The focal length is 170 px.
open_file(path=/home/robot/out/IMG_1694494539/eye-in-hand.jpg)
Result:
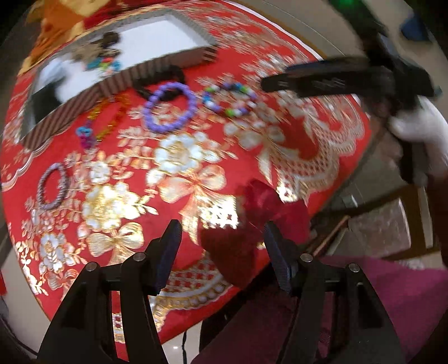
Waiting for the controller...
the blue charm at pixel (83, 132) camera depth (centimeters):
15.5
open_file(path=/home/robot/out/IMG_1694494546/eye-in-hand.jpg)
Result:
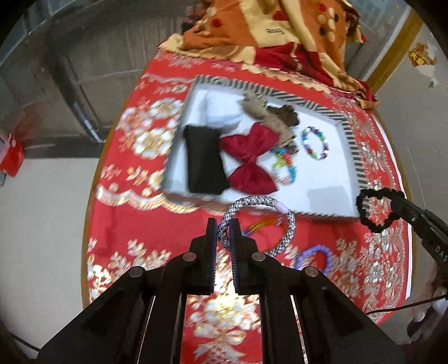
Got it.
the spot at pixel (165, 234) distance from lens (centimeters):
20.0
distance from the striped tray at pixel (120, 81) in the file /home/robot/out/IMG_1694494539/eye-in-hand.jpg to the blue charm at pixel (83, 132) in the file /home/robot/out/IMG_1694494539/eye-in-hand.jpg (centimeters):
7.9
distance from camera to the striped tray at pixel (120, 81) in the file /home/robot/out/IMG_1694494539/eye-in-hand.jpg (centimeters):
16.5
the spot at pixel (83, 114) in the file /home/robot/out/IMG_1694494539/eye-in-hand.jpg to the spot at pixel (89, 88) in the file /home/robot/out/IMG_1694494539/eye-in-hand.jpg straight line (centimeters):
4.3
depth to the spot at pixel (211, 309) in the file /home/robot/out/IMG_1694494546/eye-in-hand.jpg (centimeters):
17.2
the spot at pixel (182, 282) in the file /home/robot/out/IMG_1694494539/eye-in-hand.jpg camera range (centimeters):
14.5
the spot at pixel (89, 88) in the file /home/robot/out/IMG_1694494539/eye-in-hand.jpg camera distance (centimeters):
13.9
